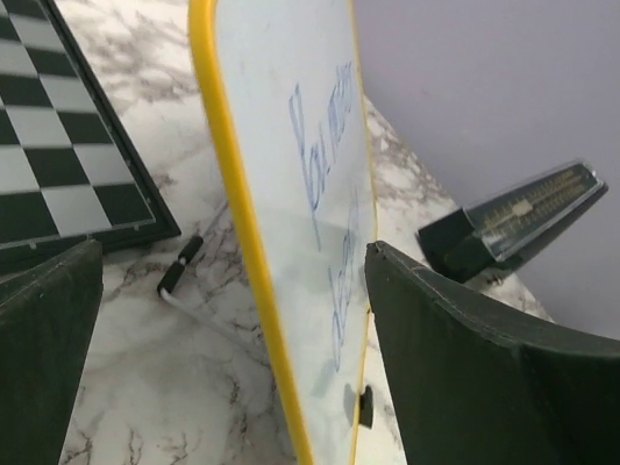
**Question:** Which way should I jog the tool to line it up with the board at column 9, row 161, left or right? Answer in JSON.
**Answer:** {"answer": "left"}

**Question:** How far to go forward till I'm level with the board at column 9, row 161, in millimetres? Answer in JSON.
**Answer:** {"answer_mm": 119}

